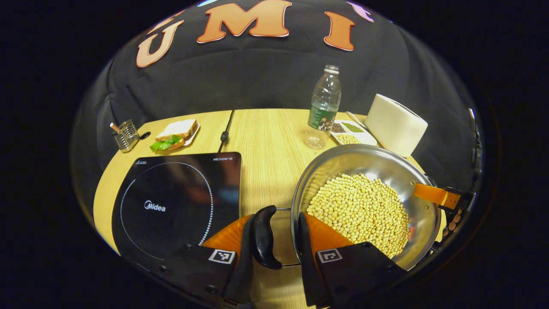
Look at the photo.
Out of the bottle at x=324, y=107 and the soybeans at x=360, y=210, which is closer in? The soybeans, it seems.
camera to the wooden table at x=266, y=141 distance pls
Measure in cm. 35.1 centimetres from the camera.
Is the surface at x=291, y=259 nearer to the camera than the sandwich at x=175, y=135, or the other way round? The surface at x=291, y=259 is closer to the camera.
dist the bottle at x=324, y=107 to the soybeans at x=360, y=210? Measure in cm. Looks like 22.9 centimetres.
Give me the depth of the surface at x=181, y=96. Measure in cm. Roughly 45.4 centimetres from the viewpoint.
What's the depth to the surface at x=306, y=208? Measure in cm. Close to 18.0 centimetres.
